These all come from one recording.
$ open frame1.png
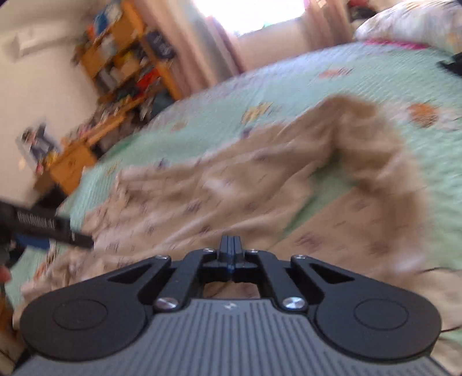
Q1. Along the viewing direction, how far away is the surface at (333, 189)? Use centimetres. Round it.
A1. Looks like 18 centimeters.

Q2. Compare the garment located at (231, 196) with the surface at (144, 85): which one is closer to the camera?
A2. The garment located at (231, 196), by the look of it.

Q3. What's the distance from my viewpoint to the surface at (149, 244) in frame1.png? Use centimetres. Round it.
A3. Approximately 23 centimeters.

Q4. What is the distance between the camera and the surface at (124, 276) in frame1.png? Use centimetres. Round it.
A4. Estimated at 7 centimeters.

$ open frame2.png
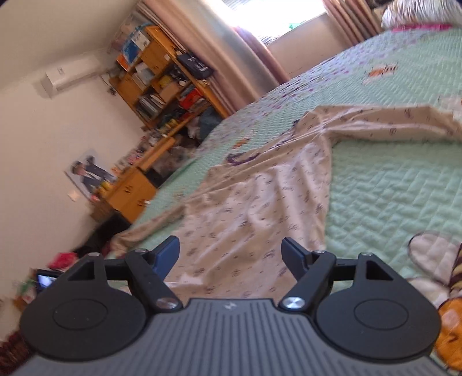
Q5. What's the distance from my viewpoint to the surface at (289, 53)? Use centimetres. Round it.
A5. 201 centimeters.

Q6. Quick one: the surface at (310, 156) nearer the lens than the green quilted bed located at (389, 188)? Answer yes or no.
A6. no

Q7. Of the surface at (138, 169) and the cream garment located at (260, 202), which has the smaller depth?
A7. That would be the cream garment located at (260, 202).

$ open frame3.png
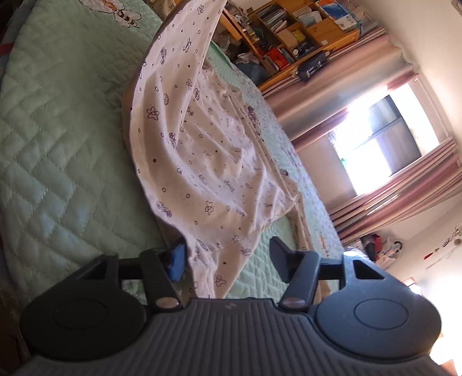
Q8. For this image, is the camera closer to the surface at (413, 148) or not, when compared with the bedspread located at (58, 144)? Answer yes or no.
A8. no

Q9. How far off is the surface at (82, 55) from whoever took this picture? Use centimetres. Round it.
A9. The camera is 16 centimeters from the surface at (82, 55).

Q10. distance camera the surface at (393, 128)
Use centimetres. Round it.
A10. Maybe 256 centimeters.

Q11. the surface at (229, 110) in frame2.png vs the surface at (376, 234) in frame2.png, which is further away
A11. The surface at (229, 110) in frame2.png.

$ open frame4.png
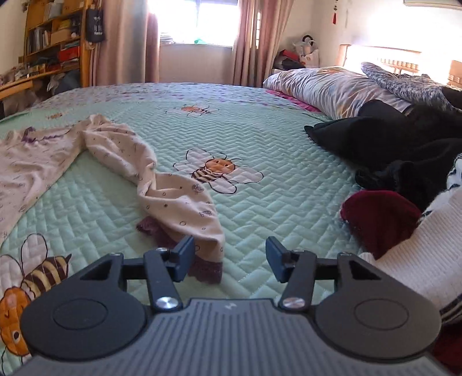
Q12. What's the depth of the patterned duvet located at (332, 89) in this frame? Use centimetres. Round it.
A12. It's about 70 centimeters away.

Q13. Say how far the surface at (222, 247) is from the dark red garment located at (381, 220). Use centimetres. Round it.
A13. The distance is about 16 centimeters.

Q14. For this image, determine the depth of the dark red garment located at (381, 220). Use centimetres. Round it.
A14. That's 18 centimeters.

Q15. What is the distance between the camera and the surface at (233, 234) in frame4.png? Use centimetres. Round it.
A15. That's 22 centimeters.

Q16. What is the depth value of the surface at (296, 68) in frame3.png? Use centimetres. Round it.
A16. 205 centimeters from the camera.

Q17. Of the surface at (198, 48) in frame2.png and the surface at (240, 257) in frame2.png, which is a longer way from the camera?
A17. the surface at (198, 48) in frame2.png

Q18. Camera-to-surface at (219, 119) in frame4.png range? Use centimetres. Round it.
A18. Its depth is about 58 centimeters.

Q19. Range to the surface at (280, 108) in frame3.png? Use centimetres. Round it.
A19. Its depth is about 235 centimeters.

